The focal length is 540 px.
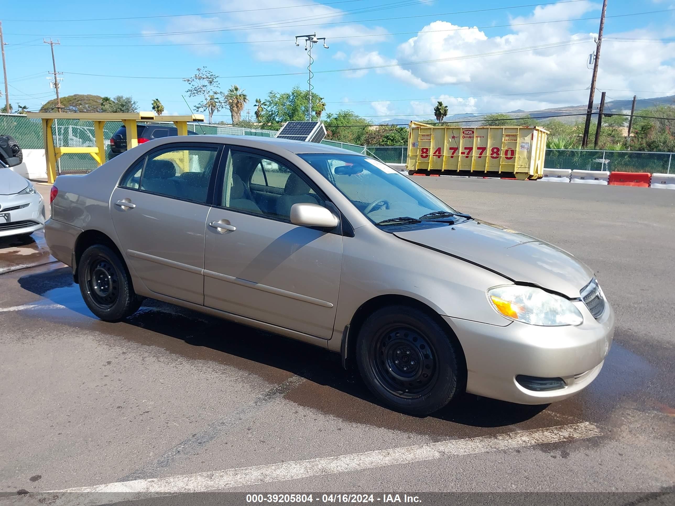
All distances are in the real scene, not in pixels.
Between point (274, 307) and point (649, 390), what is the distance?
281 cm

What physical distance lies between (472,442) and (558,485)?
54 cm

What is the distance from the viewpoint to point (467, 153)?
2956 cm

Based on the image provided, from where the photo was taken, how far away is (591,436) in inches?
130

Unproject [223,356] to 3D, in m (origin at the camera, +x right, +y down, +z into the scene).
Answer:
(-0.93, 0.84, 4.40)

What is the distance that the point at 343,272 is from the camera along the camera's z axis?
3.57 m

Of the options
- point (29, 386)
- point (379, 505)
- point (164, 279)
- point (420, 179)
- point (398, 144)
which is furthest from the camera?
point (398, 144)

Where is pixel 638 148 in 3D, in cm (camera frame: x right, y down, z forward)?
(2598, -905, 4666)

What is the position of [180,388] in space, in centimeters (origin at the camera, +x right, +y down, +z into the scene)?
(-110, 95, 382)

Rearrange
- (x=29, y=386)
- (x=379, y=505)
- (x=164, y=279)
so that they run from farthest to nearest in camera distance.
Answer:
1. (x=164, y=279)
2. (x=29, y=386)
3. (x=379, y=505)

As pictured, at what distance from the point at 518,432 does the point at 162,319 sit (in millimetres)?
3448

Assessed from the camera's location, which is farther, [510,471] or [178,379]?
[178,379]

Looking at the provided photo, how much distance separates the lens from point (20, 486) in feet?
8.85

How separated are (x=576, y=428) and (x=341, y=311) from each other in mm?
1647

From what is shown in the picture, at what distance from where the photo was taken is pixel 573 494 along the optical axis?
2.70 m

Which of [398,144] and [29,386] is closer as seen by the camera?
[29,386]

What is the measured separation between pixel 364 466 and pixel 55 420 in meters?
1.93

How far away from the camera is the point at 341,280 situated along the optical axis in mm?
3586

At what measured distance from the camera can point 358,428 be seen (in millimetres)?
3318

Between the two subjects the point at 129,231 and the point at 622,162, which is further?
the point at 622,162

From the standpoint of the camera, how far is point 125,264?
15.8 ft

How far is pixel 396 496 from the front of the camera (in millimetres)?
2678

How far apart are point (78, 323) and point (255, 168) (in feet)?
7.71
